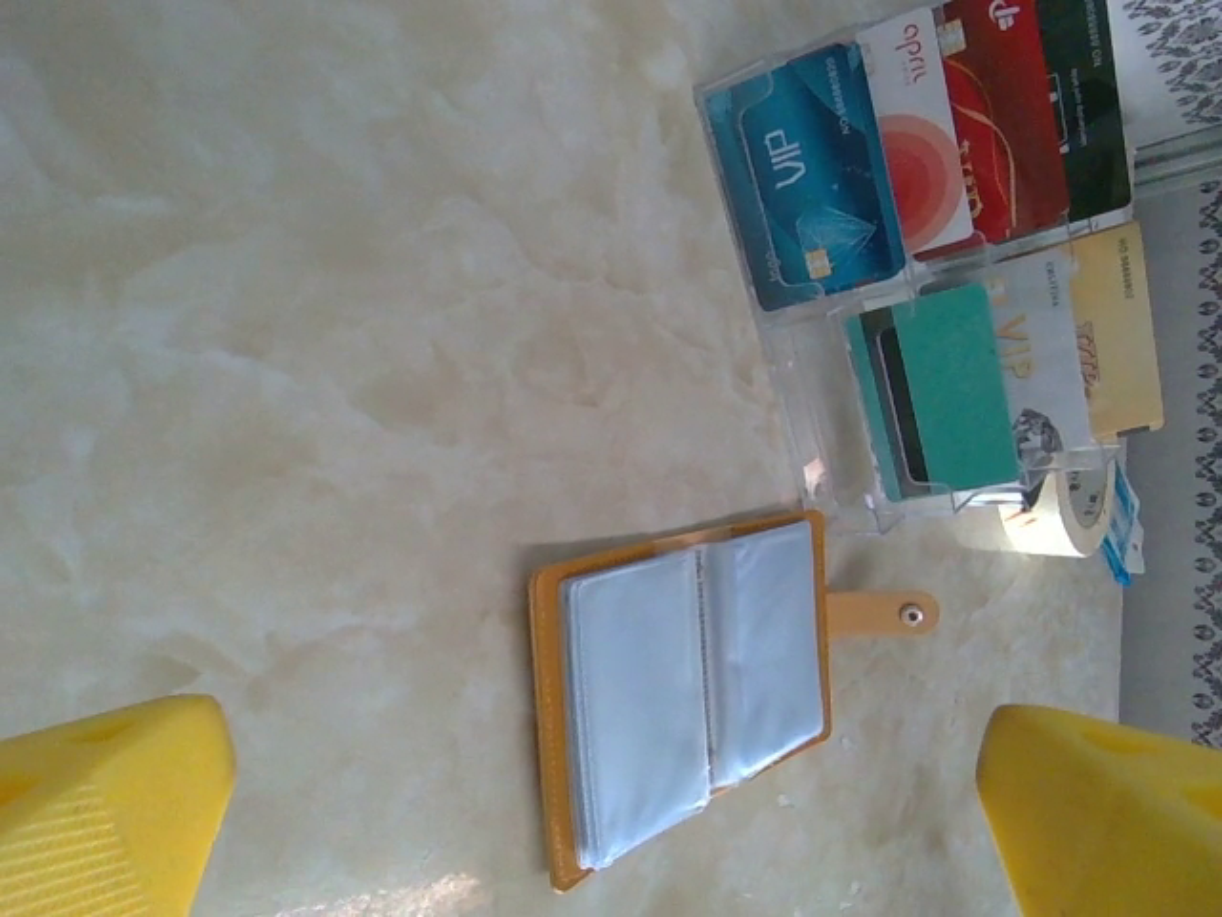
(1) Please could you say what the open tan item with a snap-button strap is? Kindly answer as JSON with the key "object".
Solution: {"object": "card wallet"}
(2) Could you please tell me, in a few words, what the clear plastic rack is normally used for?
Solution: Holding and displaying cards
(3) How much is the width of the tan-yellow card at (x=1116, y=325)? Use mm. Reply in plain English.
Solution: Close to 29mm.
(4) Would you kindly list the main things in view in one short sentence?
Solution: There are several colourful cards in a clear plastic rack, an open tan wallet with clear sleeves, a cream roll of tape and two yellow gripper fingers on a marbled surface.
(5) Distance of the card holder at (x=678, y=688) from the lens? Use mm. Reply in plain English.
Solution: It's roughly 270mm from the lens.
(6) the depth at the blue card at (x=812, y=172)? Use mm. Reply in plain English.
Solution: 286mm.
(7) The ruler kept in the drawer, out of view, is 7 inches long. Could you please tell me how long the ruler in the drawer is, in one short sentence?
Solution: The ruler in the drawer is 7 inches long.
